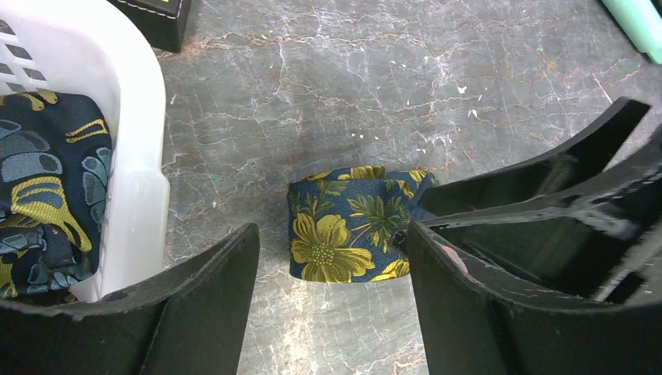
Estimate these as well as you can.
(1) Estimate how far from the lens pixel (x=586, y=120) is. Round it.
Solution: 15 in
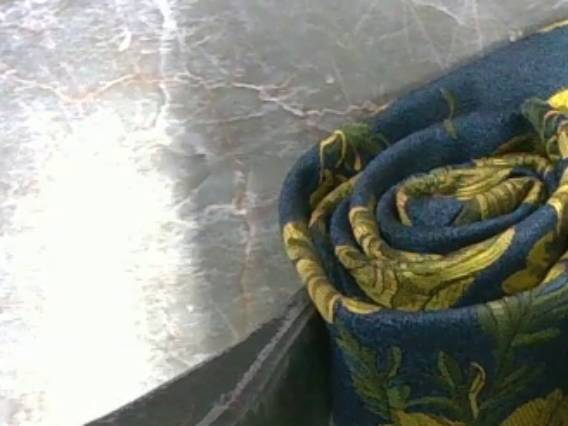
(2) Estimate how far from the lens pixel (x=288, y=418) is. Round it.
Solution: 4 in
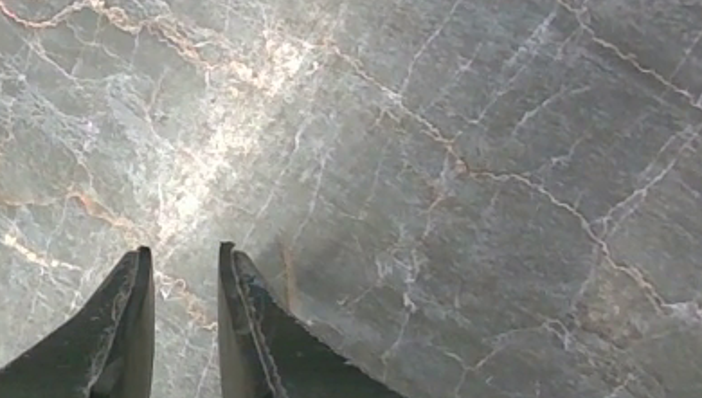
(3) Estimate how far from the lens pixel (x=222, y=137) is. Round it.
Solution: 7 in
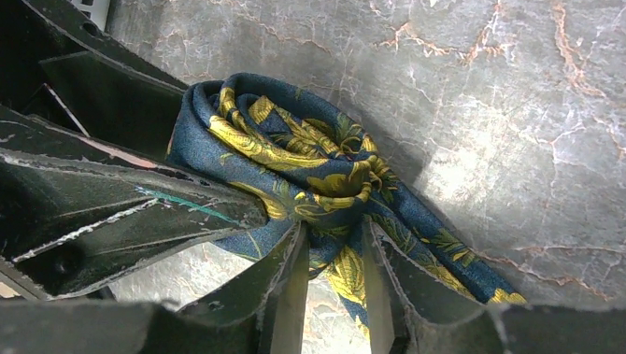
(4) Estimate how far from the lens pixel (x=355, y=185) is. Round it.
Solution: 6 in
